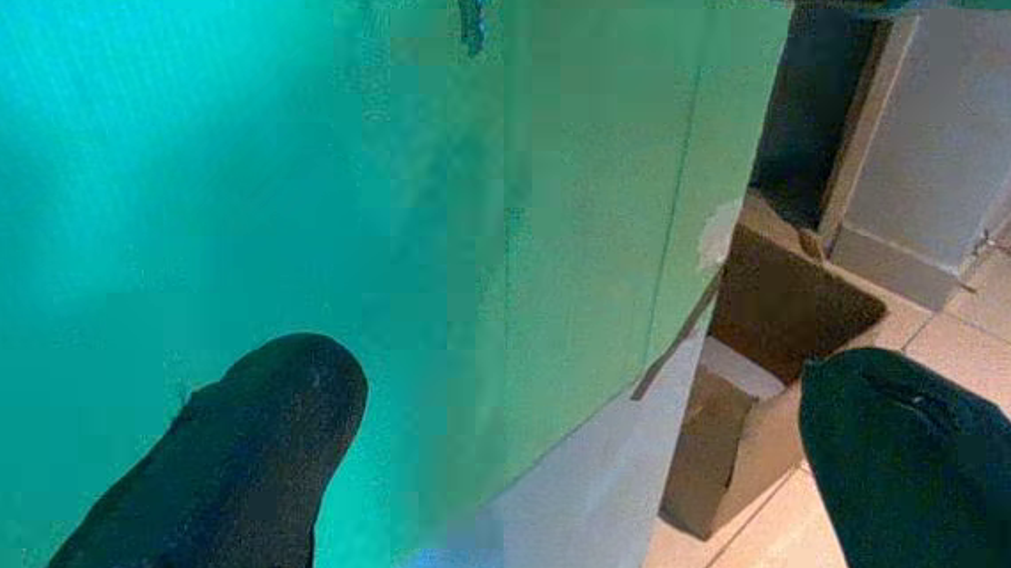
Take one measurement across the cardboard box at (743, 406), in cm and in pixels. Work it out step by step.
Actual size ≈ 40.1 cm
Edge pixels: (683, 527), (815, 264)
Size in pixels = √((815 − 683)² + (527 − 264)²) = 294 px
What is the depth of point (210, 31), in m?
0.162
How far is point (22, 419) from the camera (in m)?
0.171
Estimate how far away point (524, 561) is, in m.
0.475
